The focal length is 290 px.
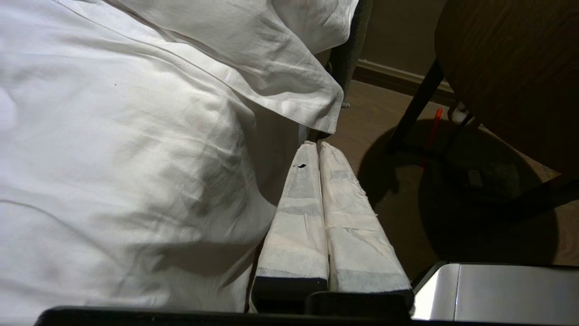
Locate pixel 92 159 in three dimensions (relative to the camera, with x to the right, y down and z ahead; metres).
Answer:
(-0.122, -0.005, 0.181)

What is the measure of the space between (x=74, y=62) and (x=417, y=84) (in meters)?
0.912

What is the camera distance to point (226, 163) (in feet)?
0.767

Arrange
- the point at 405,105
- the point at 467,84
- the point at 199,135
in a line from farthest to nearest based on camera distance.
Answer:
1. the point at 405,105
2. the point at 467,84
3. the point at 199,135

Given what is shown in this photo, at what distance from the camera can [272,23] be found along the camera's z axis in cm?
22.1

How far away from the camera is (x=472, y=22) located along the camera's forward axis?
328 mm

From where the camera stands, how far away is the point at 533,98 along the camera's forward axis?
29.5 centimetres

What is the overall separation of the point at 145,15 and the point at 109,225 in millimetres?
158

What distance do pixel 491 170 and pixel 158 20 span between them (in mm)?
887

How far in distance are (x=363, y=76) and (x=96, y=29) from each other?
0.839 metres

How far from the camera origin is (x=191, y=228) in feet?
0.682

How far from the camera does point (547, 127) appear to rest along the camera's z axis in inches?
11.94

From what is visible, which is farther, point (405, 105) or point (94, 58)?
point (405, 105)

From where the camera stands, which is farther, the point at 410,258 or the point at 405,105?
the point at 405,105

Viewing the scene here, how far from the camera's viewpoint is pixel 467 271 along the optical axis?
1.472 feet

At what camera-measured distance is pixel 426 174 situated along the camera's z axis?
81.5 cm

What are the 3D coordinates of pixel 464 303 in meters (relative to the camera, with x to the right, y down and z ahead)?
(0.257, 0.201, 0.429)

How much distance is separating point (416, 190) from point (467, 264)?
36.3 centimetres

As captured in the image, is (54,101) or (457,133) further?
(457,133)

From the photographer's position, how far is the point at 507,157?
82.5 centimetres

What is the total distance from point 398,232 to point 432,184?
0.557 feet

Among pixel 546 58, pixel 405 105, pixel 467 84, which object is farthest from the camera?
pixel 405 105

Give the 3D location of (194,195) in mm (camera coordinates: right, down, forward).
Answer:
(-67, 20, 207)
